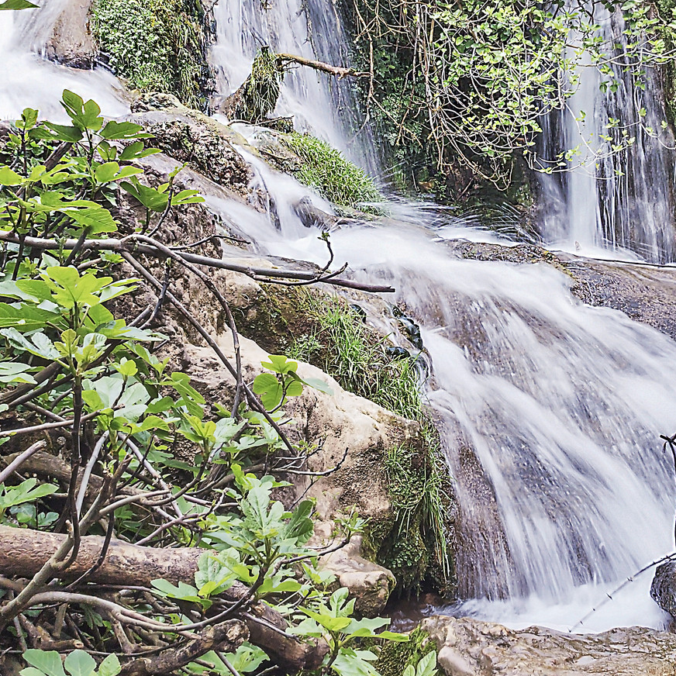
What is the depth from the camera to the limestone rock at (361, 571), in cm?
191.9
